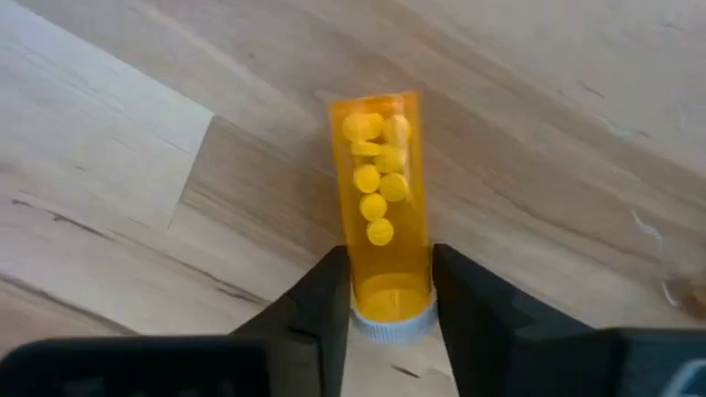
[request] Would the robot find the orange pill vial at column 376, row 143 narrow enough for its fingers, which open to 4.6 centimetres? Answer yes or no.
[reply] Yes.
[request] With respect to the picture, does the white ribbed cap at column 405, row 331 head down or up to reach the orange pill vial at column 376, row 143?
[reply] Up.
